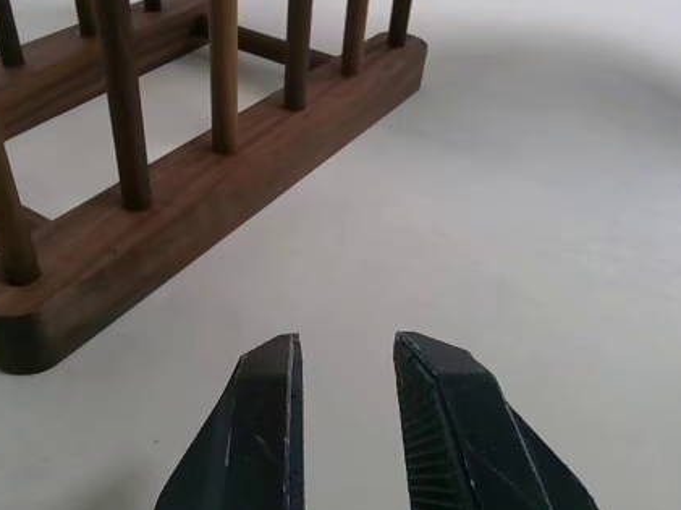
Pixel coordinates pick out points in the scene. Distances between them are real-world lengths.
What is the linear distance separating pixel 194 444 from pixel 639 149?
23.5cm

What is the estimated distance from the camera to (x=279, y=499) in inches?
2.42

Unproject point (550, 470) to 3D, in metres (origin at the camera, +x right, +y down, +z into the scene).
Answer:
(0.022, 0.023, 0.068)

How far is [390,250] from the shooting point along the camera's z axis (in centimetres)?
19.5

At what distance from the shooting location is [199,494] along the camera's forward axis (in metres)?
0.064

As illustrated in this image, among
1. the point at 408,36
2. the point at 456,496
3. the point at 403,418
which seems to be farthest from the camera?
the point at 408,36

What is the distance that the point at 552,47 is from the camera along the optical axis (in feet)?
1.074

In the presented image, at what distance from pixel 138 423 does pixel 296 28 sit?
0.433 feet

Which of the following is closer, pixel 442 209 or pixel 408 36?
pixel 442 209

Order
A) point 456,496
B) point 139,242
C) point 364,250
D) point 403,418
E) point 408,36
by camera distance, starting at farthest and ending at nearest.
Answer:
point 408,36 → point 364,250 → point 139,242 → point 403,418 → point 456,496

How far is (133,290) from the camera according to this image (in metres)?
0.162

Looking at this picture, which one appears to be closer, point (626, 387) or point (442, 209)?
point (626, 387)

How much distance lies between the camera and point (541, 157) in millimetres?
246

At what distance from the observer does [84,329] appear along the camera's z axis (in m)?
0.151

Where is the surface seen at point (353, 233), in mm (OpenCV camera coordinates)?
(4, -6, 200)

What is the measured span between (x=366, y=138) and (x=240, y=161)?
0.068m

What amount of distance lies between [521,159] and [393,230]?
0.230 ft

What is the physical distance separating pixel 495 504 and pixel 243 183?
0.143 m

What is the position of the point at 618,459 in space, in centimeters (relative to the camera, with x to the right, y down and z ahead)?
(6.2, 4.5, 14.3)

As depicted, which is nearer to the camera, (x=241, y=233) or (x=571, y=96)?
(x=241, y=233)

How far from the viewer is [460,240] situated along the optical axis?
0.202 metres

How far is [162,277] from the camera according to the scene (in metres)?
0.172

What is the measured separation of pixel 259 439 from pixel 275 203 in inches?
5.70
